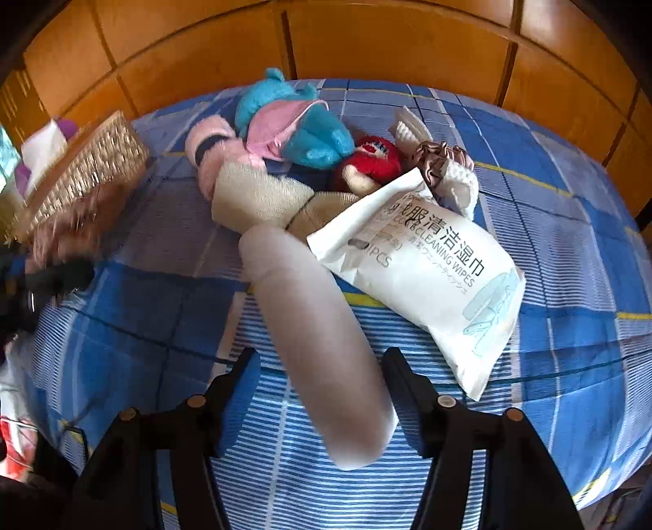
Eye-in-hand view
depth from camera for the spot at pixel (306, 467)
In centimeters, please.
approximately 9.9 cm
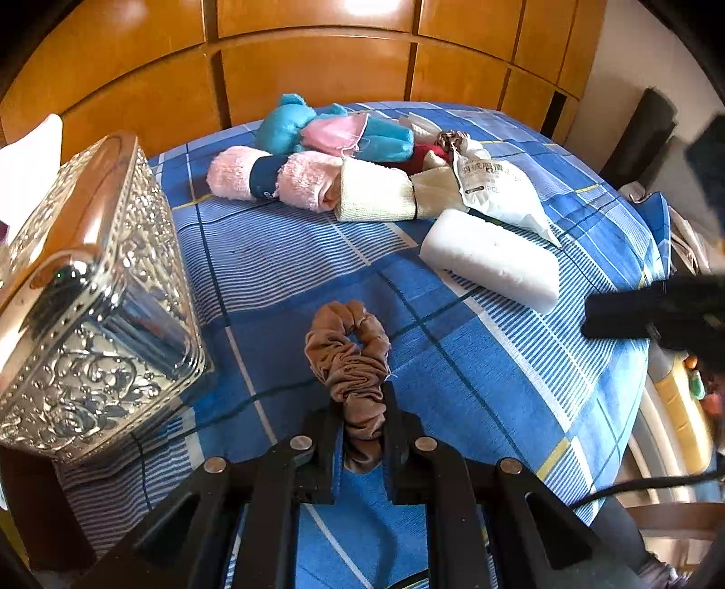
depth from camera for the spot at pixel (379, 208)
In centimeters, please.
approximately 18.9 cm
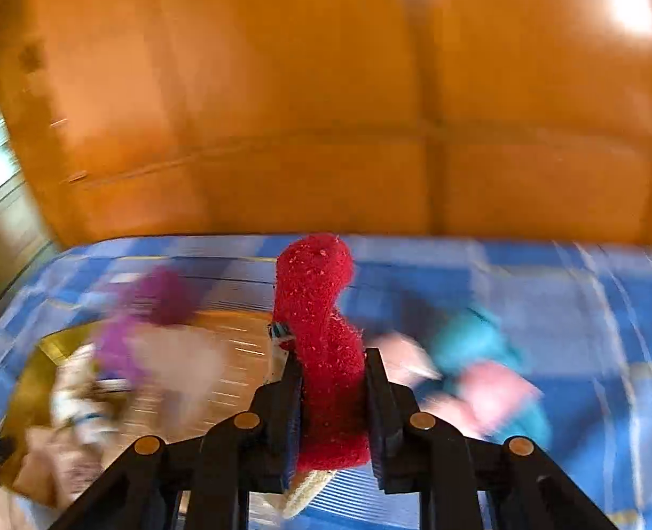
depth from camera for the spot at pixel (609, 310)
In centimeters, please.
approximately 28.8 cm
